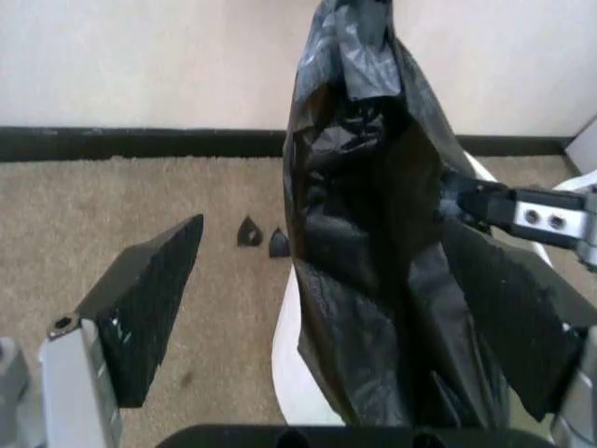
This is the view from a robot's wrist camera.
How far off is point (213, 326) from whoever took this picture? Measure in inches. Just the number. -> 18.1
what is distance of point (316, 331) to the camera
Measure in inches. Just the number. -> 7.9
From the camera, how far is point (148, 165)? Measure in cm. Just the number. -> 54.5
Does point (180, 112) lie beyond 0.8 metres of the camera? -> No
